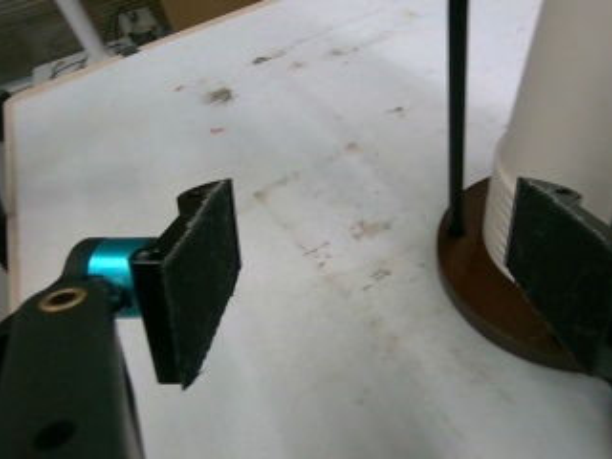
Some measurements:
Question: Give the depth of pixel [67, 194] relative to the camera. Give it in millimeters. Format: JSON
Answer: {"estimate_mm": 305}

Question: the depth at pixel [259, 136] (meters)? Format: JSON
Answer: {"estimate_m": 0.304}

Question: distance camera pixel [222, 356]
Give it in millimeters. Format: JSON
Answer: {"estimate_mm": 185}

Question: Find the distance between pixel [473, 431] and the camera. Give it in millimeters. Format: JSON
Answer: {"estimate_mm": 142}

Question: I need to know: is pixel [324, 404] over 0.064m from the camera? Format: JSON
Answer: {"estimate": true}

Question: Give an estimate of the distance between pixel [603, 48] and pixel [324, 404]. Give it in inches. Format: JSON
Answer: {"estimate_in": 5.7}

